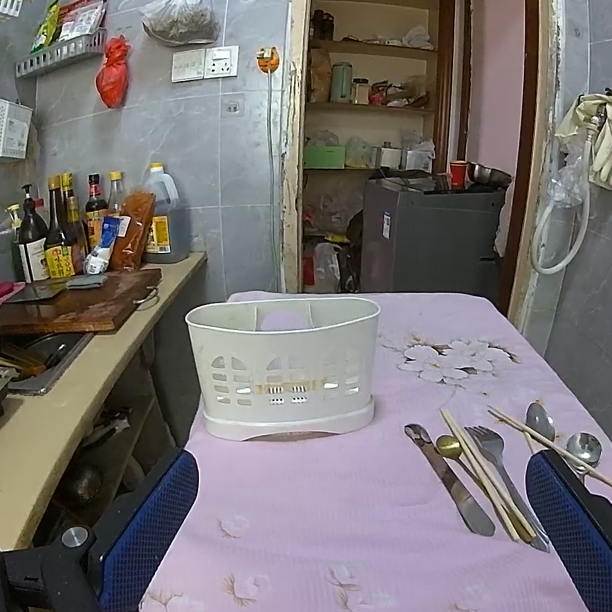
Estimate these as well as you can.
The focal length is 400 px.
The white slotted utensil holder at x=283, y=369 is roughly 0.176 meters across.
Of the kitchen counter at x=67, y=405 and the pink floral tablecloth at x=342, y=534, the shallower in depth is the pink floral tablecloth.
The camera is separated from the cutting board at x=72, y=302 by 0.592 meters.
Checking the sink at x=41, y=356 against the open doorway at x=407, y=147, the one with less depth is the sink.
